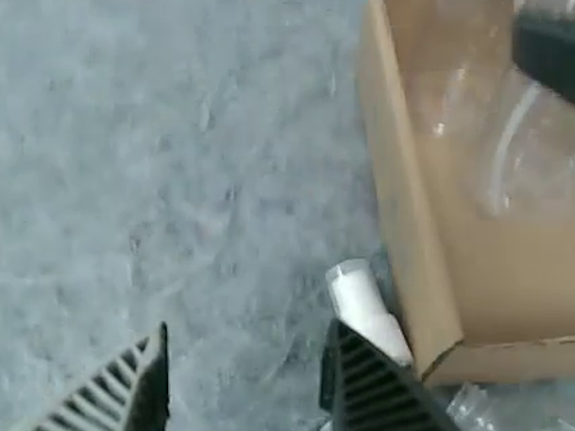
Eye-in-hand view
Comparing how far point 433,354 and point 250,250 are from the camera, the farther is point 250,250.
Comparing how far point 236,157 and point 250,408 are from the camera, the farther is point 236,157.
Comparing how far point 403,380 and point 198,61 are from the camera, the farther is point 198,61.
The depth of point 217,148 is 284 mm.
